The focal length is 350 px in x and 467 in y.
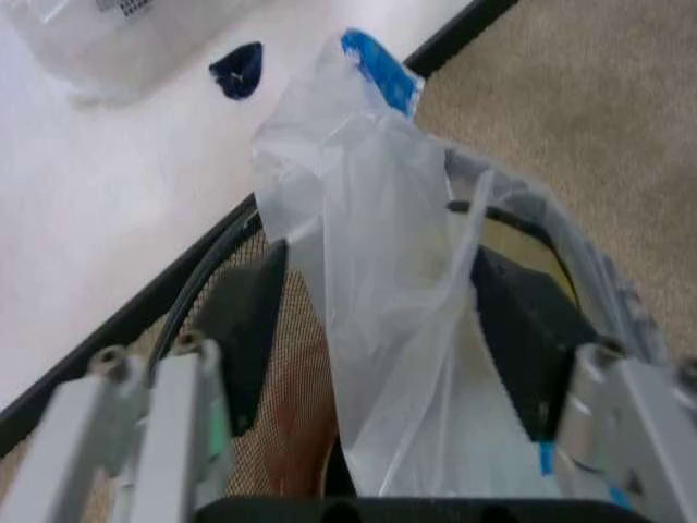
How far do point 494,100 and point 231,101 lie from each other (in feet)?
1.310

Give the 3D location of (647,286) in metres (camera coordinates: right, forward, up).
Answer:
(0.332, 0.388, -0.019)

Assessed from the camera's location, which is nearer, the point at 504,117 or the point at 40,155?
the point at 40,155

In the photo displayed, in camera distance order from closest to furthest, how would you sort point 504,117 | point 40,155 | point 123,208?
point 40,155, point 123,208, point 504,117

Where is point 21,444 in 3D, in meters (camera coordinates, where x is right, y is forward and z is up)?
(-0.458, 0.495, -0.190)

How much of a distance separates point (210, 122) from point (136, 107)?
0.268 feet

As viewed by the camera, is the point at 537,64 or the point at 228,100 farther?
the point at 537,64

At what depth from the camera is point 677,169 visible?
1.422ft

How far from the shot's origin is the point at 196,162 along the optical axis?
452 millimetres

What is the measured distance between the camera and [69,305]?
44.9cm

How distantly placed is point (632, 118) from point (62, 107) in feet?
2.245

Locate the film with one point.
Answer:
(380, 295)

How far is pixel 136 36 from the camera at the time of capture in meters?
0.340

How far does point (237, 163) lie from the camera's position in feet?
1.598

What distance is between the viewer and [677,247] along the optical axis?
396mm

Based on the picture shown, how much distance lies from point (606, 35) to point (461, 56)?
0.220 m

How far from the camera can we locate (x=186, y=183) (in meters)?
0.458

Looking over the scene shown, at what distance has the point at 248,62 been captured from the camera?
1.396ft
